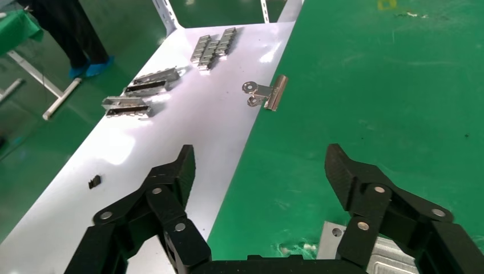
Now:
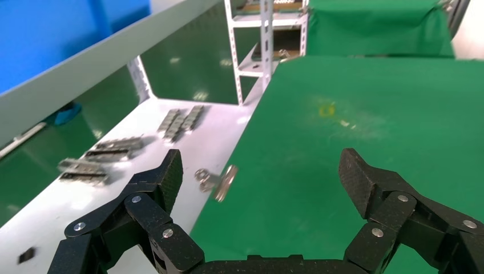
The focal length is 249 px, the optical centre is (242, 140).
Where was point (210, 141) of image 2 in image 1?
[249, 63]
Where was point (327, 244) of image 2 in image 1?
[403, 142]
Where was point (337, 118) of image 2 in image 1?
[402, 10]
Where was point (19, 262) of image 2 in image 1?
[90, 187]
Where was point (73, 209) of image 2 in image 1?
[124, 141]
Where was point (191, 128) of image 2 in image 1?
[225, 52]
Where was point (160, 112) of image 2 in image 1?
[189, 42]
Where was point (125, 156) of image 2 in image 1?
[163, 88]
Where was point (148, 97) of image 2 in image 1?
[174, 28]
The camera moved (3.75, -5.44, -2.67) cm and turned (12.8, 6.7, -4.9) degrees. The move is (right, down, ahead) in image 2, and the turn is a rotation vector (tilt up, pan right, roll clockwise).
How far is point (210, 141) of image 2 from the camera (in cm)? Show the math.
Match in image 1: (249, 63)
Lens distortion: small
Without the rotation = (249, 63) rotated by (-12.8, -6.7, 4.9) degrees = (224, 120)
Disparity in y = 120 - 141 = -21 px
Pixels from centre = 120 - 140 = -20 px
Depth = (focal length * move down - pixels from centre * move ahead) / disparity = (249 * (-5.44) - (-20) * (-2.67)) / (-21) = (-1354.56 - 53.4) / (-21) = -1407.96 / (-21) = 67.0 cm
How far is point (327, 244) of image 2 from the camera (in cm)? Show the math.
Match in image 1: (403, 142)
Lens distortion: small
Without the rotation = (403, 142) rotated by (-12.8, -6.7, 4.9) degrees = (366, 209)
Disparity in x = 366 - 327 = 39 px
Pixels from centre = 366 - 242 = 124 px
Depth = (focal length * move right - pixels from centre * move ahead) / disparity = (249 * 3.75 - 124 * (-2.67)) / 39 = (933.75 - (-331.08)) / 39 = 1264.83 / 39 = 32.4 cm
